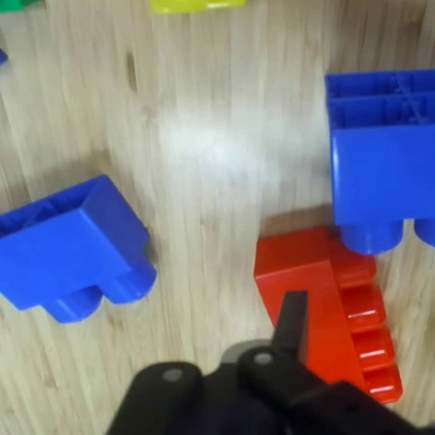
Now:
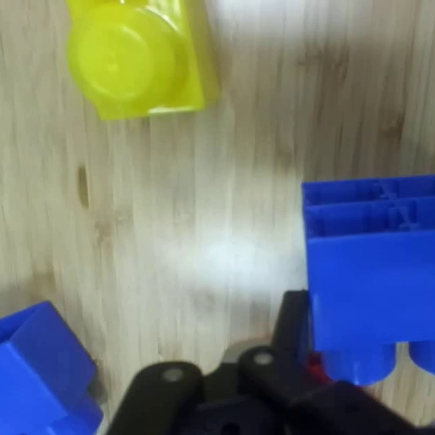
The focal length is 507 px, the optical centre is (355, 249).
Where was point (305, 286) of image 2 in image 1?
[329, 169]
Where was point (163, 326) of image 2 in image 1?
[204, 200]
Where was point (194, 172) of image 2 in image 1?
[230, 61]
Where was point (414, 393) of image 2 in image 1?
[418, 265]
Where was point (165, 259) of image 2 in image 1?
[205, 141]
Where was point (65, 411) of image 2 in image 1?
[129, 267]
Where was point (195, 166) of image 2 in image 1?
[231, 55]
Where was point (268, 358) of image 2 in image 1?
on the gripper
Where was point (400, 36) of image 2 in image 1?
out of view
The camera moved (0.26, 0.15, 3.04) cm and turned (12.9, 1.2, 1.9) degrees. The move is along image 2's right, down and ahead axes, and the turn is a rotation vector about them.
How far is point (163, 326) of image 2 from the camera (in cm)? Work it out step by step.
Match in image 1: (204, 200)
Lens distortion: small
Corrected for the turn = (204, 200) rotated by (-12.9, -1.2, -1.9) degrees = (192, 320)
Disparity in x = 192 - 163 = 29 px
Pixels from centre = 192 - 355 = -163 px
Depth = (focal length * move right - pixels from centre * move ahead) / disparity = (507 * 0.26 - (-163) * 3.04) / 29 = (131.82 - (-495.52)) / 29 = 627.34 / 29 = 21.6 cm
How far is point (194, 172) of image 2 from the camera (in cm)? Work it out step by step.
Match in image 1: (230, 61)
Lens distortion: small
Corrected for the turn = (230, 61) rotated by (-12.9, -1.2, -1.9) degrees = (222, 186)
Disparity in x = 222 - 194 = 28 px
Pixels from centre = 222 - 355 = -133 px
Depth = (focal length * move right - pixels from centre * move ahead) / disparity = (507 * 0.26 - (-133) * 3.04) / 28 = (131.82 - (-404.32)) / 28 = 536.14 / 28 = 19.1 cm
